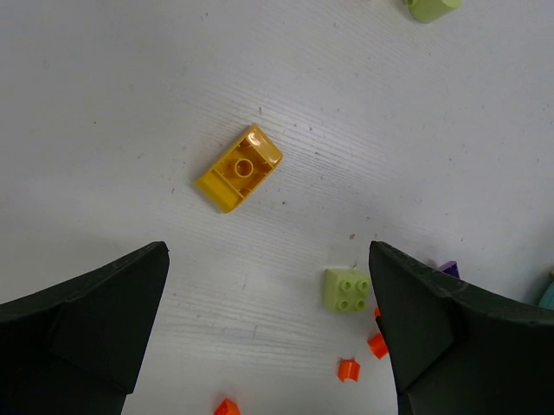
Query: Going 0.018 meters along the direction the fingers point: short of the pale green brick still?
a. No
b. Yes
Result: b
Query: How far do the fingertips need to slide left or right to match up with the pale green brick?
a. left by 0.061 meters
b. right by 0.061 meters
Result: b
